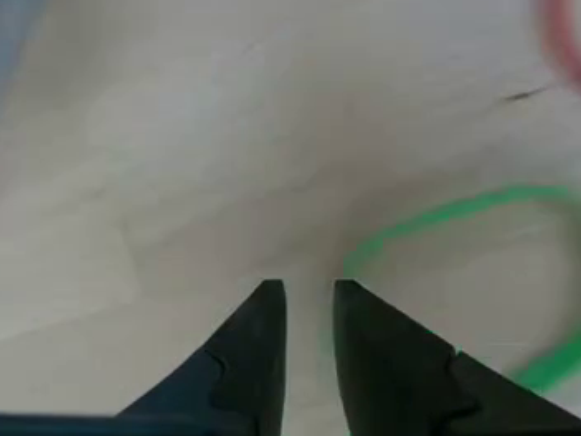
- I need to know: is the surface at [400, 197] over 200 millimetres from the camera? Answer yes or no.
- No.
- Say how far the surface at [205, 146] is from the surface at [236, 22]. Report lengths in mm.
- 26 millimetres.
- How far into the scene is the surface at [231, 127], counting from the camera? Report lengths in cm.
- 11.2 centimetres.
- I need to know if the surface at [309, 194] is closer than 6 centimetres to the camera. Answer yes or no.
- No.
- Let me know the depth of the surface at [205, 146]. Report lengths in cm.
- 11.3 centimetres.
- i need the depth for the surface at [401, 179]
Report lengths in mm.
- 112 millimetres.
